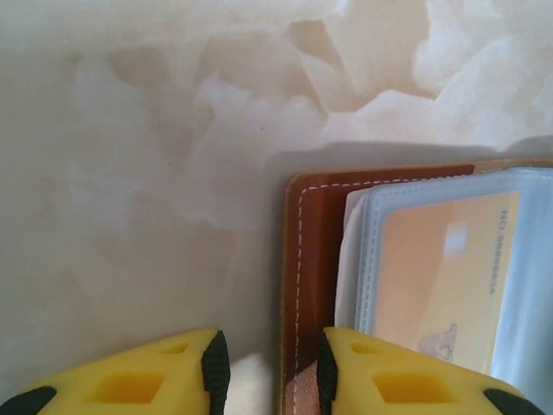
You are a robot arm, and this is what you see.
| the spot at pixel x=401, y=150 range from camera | 10.6 cm |
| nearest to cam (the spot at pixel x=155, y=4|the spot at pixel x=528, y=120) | the spot at pixel x=155, y=4 |
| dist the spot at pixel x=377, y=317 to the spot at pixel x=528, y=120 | 8.3 cm |
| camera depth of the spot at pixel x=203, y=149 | 8.1 cm |
